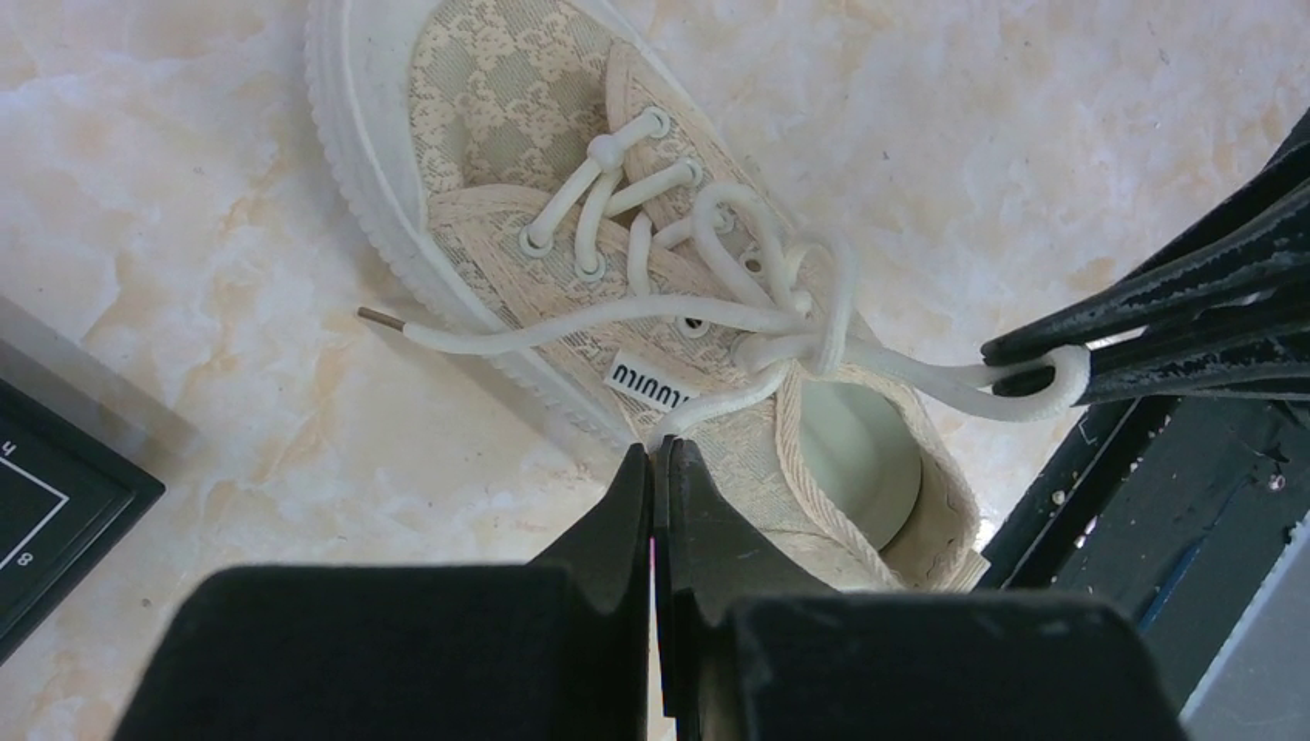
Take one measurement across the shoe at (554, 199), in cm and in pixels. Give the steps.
True size ≈ 19.1 cm
Edges: (308, 57), (925, 413)
Size in the image = √((925 - 308)² + (413 - 57)²) = 712 px
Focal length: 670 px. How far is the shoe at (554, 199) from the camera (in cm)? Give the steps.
Depth = focal length × true size / size in the image = 670 × 19.1 / 712 = 18.0 cm
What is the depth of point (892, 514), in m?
0.216
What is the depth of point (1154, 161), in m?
0.310
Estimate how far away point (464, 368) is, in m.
0.221
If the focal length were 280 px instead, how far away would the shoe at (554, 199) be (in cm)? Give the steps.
Depth = focal length × true size / size in the image = 280 × 19.1 / 712 = 7.5 cm
